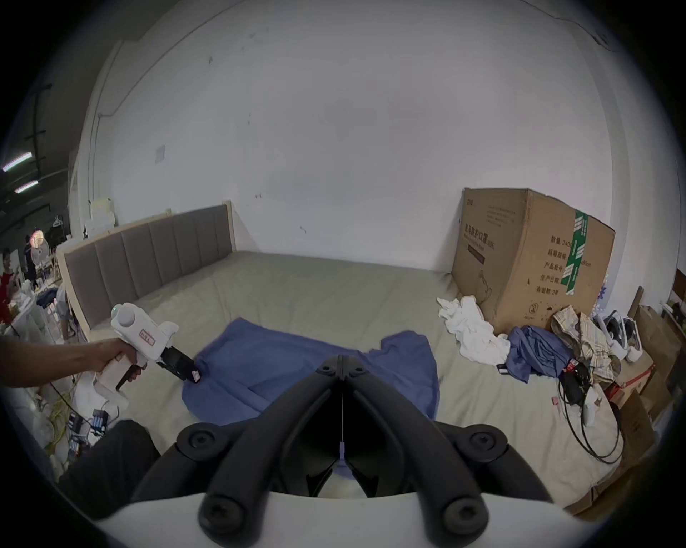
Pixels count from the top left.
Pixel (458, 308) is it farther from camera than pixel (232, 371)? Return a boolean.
True

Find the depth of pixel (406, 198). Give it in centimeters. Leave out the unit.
102.6

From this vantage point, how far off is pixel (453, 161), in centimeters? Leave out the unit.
87.7

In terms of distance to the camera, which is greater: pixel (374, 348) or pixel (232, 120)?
pixel (232, 120)

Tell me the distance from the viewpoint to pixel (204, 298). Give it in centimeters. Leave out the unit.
73.5

